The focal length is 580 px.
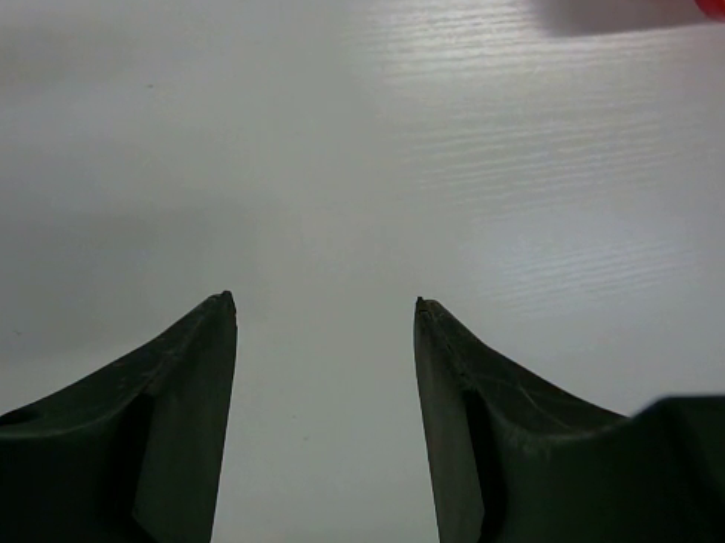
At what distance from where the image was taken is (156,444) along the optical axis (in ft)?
0.284

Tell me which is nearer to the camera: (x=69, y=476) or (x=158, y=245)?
(x=69, y=476)

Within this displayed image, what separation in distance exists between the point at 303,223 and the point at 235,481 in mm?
158

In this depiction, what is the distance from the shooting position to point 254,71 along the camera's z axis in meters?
0.261

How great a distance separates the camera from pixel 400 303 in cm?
31.2

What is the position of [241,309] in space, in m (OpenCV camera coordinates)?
(-0.062, 0.019, 0.300)

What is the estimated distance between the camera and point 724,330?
349 millimetres

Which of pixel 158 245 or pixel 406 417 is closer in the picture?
pixel 158 245

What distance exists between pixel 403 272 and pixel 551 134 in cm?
10.3

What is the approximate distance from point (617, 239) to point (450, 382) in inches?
9.99

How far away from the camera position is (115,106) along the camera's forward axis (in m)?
0.258

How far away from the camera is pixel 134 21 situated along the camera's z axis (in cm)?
24.7

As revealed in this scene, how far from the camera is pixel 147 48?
0.824ft

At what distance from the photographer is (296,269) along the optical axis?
29.7 centimetres

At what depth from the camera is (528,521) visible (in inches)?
2.51

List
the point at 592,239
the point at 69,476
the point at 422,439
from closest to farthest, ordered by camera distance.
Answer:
the point at 69,476
the point at 592,239
the point at 422,439

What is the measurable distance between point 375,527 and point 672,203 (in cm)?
25.6

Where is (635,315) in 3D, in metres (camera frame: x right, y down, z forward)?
(0.156, 0.025, 0.336)

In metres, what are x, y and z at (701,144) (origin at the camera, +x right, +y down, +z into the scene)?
(0.181, -0.068, 0.307)

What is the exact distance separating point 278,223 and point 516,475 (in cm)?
23.6

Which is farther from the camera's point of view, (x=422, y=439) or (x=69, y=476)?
(x=422, y=439)

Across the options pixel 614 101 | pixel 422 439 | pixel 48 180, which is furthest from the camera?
pixel 422 439
